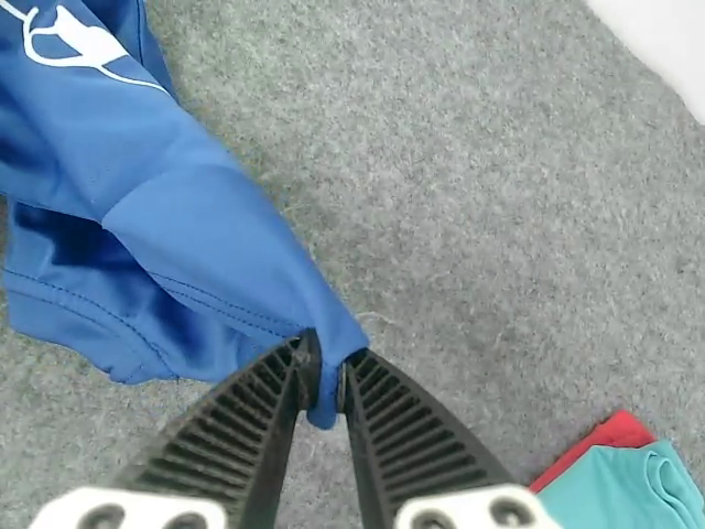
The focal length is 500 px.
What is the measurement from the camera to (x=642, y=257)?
0.361 meters

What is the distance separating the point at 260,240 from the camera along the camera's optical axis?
0.488ft

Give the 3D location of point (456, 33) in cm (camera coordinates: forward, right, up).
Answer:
(34.2, 7.3, 15.5)

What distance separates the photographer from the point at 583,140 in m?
0.359

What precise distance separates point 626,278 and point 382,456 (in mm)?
327

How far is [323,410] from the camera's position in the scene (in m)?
0.130

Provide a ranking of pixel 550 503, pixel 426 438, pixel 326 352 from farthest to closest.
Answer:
1. pixel 550 503
2. pixel 326 352
3. pixel 426 438

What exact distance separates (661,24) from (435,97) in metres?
0.189

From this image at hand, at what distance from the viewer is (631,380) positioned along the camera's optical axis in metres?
0.345

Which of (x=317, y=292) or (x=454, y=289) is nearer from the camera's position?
(x=317, y=292)

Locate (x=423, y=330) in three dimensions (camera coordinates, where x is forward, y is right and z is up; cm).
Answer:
(30.7, 4.6, -4.3)

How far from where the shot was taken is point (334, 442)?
0.282 metres

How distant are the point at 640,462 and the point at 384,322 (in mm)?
161

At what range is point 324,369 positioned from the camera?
0.125 meters

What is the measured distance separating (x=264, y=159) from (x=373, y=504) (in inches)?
9.42

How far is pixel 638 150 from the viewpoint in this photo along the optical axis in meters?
0.373

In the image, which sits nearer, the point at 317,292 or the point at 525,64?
the point at 317,292
